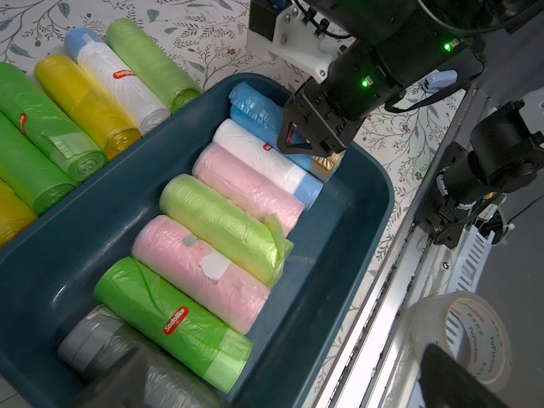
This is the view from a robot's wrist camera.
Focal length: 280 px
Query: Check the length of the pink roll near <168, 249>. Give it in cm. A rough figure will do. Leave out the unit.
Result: 13
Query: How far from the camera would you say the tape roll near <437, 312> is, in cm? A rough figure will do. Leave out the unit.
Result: 31
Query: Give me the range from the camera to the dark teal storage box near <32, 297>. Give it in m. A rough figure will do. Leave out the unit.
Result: 0.23
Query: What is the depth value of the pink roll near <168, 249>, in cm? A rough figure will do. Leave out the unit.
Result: 25
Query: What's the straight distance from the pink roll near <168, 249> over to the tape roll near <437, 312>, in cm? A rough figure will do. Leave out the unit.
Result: 30
